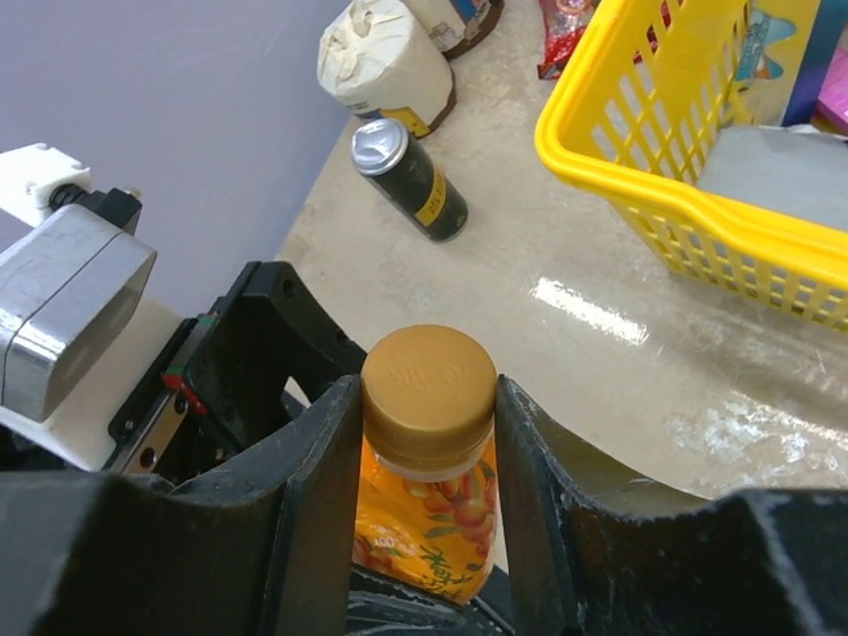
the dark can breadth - 52mm.
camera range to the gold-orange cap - 144mm.
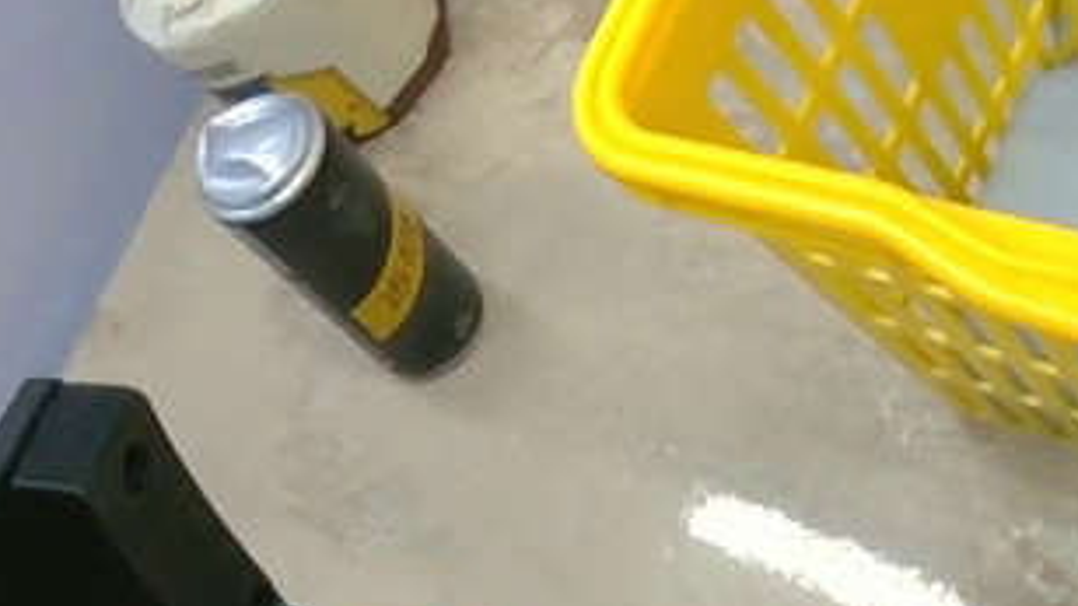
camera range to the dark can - 521mm.
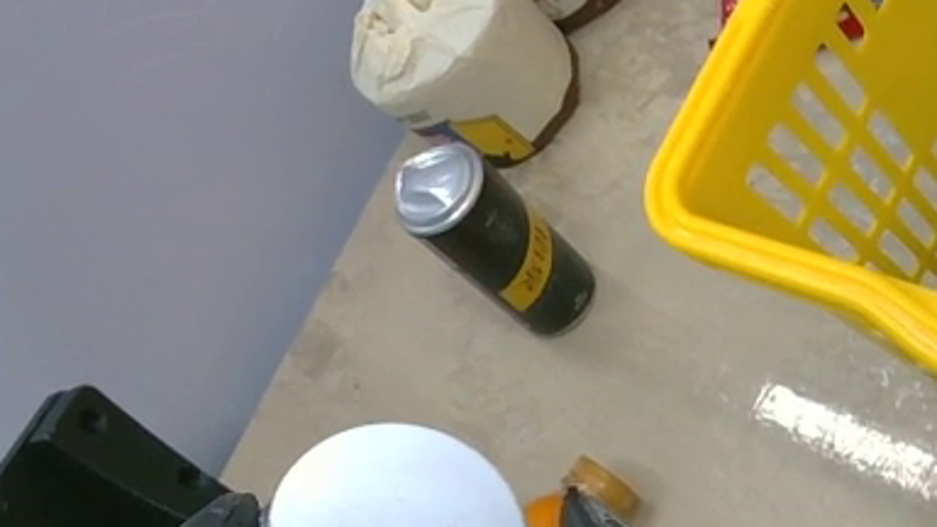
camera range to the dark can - 522mm.
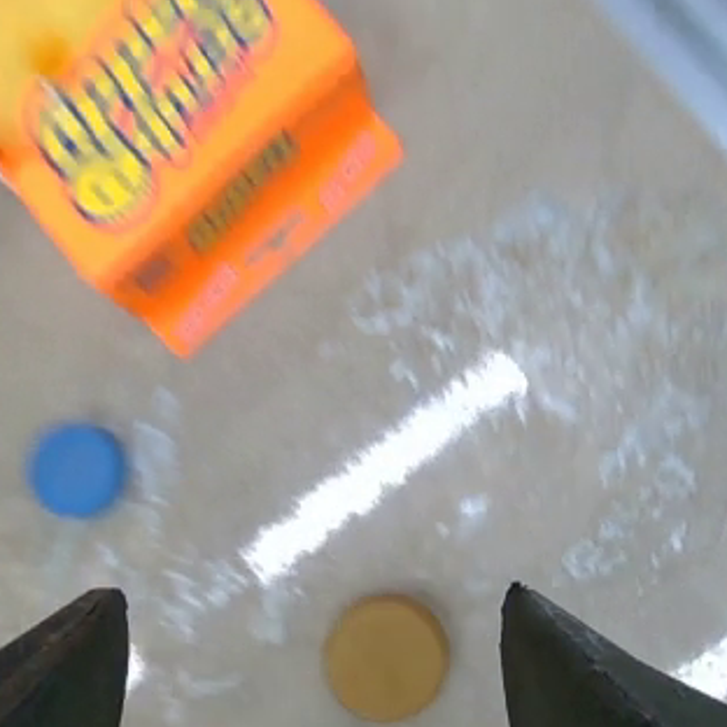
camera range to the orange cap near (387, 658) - 287mm.
